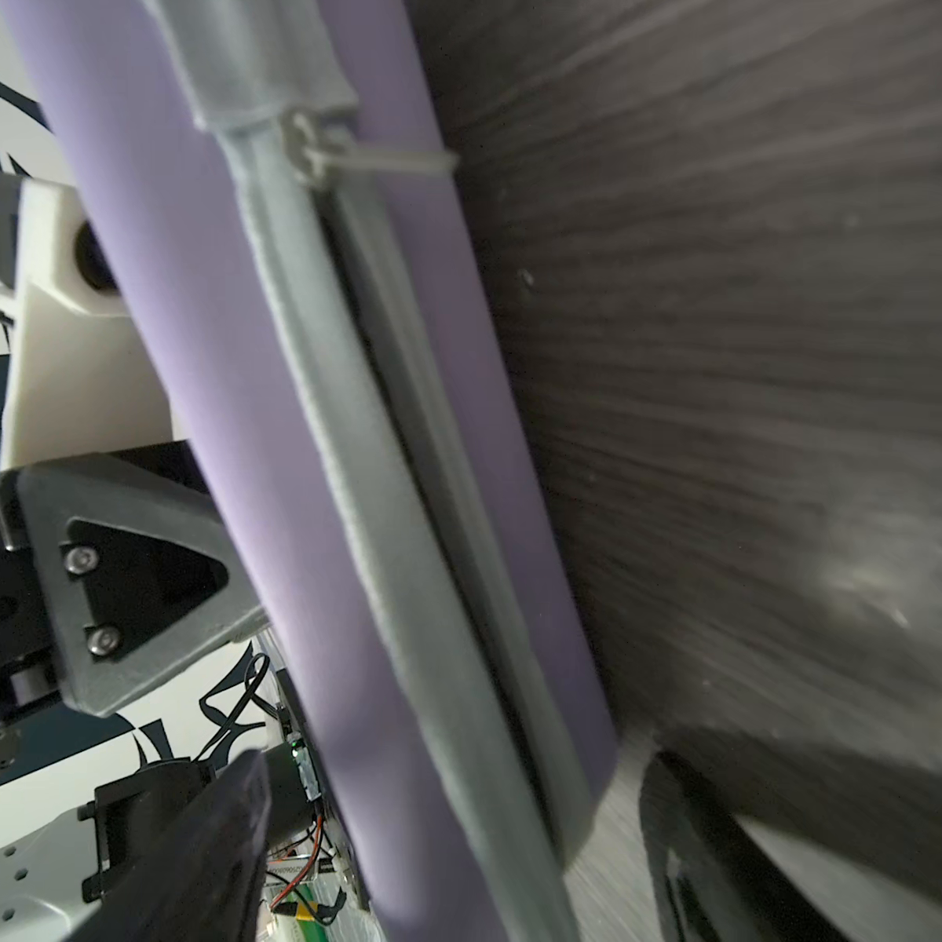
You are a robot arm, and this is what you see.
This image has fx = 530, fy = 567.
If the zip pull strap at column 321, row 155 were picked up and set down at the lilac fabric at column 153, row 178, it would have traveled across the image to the left.
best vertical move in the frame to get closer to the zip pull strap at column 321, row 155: up
